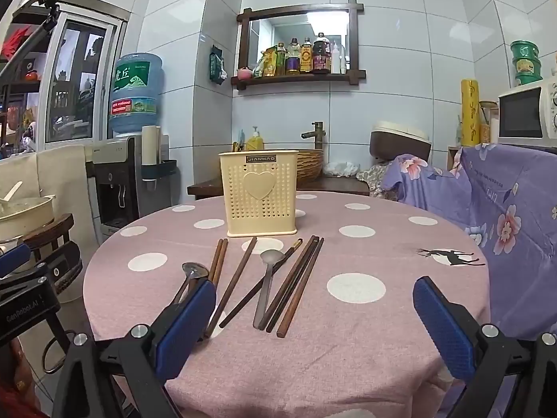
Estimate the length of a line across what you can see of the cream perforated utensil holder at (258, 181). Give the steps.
Actual size: about 12.9 cm
Opposite edges: (224, 195), (295, 191)
Size in pixels = sqrt((295 - 224)^2 + (195 - 191)^2) = 71 px
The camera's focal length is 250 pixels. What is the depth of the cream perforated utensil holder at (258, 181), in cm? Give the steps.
Depth = focal length * actual size / size in pixels = 250 * 12.9 / 71 = 45.4 cm
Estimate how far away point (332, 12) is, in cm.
109.8
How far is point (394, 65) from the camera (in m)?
1.150
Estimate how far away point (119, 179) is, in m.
0.809
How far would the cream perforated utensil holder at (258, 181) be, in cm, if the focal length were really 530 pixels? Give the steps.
Depth = focal length * actual size / size in pixels = 530 * 12.9 / 71 = 96.3 cm
